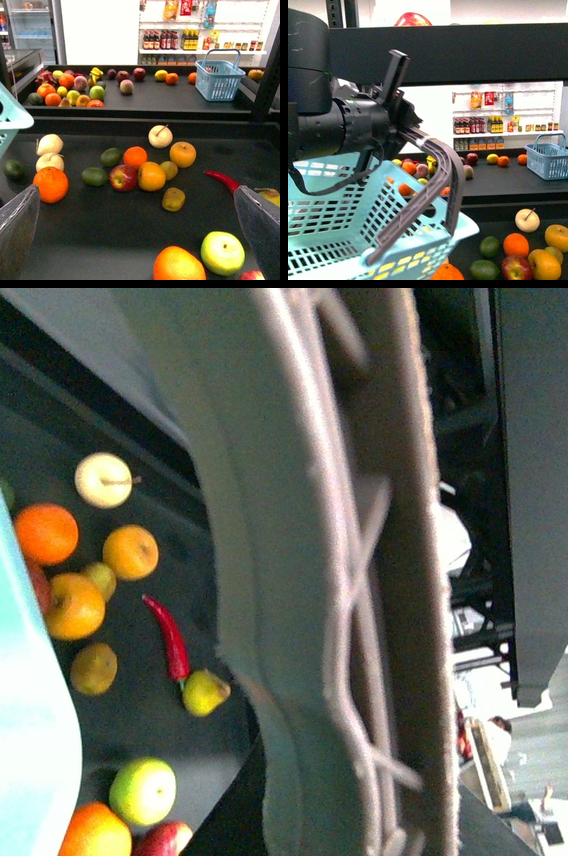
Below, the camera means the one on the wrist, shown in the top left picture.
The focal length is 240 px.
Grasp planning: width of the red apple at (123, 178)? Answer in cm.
8
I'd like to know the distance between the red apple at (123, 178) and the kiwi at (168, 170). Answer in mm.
158
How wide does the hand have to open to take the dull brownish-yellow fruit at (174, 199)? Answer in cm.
6
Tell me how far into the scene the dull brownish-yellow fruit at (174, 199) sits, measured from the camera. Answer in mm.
634
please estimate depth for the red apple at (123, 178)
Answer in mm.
678
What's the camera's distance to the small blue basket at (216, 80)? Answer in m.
1.30
